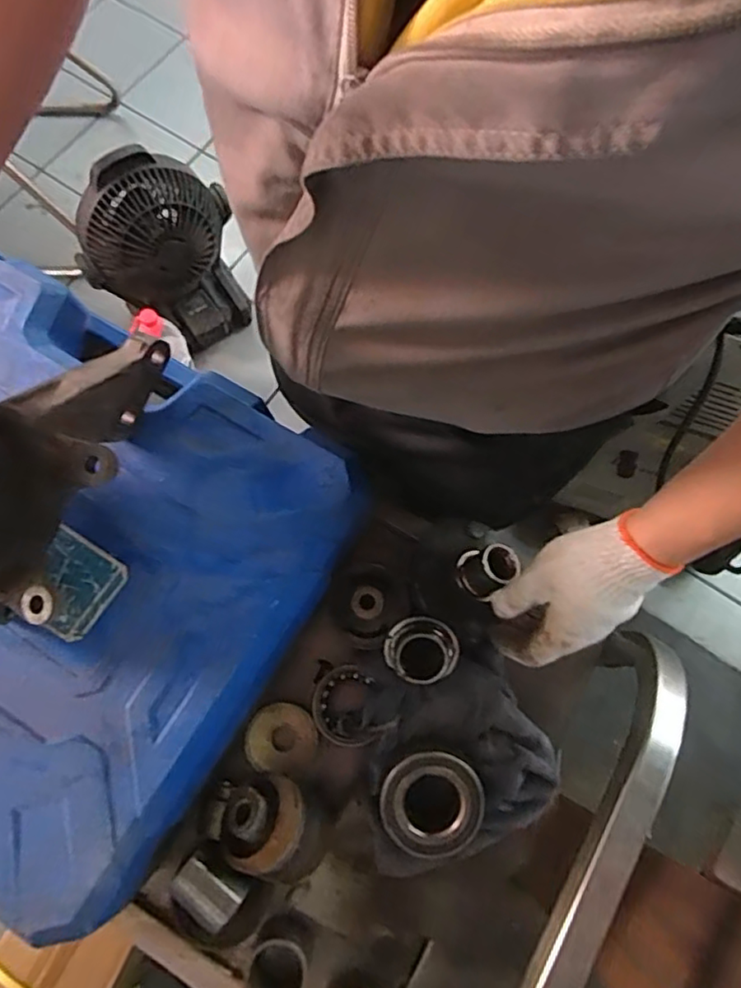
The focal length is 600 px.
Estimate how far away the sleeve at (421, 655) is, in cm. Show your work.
Edges: (381, 650), (460, 650)
Actual span ≈ 6.6 cm
Apparent span = 460 − 381 = 79 px
Distance = focal length × actual span / apparent span = 600 × 6.6 / 79 = 50.1 cm
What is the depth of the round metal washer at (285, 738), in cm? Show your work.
Edges: (243, 739), (318, 739)
Actual span ≈ 6.7 cm
Apparent span = 318 − 243 = 75 px
Distance = focal length × actual span / apparent span = 600 × 6.7 / 75 = 53.6 cm
